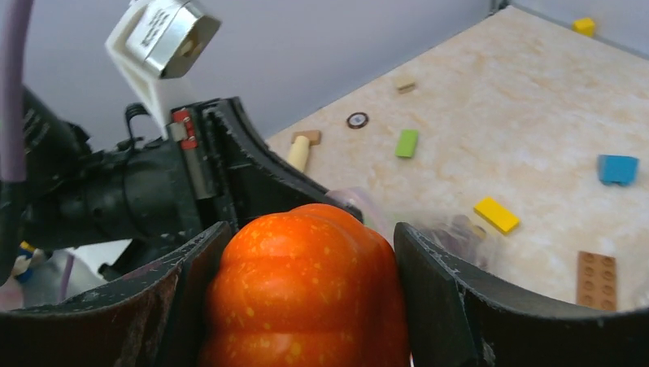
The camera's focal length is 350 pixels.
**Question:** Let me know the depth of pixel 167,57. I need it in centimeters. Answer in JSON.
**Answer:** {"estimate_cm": 17.0}

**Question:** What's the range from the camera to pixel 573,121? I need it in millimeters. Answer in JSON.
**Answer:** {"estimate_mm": 498}

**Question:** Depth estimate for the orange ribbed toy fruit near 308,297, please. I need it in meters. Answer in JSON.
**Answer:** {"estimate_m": 0.084}

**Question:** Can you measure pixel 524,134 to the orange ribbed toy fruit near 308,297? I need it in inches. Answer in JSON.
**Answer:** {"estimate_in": 20.7}

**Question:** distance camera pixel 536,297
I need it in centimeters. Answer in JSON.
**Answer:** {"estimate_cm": 7.7}

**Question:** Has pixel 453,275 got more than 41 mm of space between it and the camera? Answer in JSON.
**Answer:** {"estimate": true}

